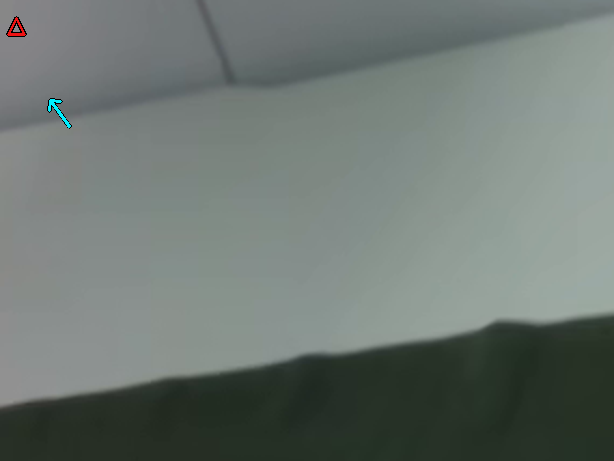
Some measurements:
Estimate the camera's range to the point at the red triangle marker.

About 99.9 centimetres

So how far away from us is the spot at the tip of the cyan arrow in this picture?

About 102.3 centimetres

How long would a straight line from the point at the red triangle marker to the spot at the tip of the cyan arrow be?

About 6.0 centimetres

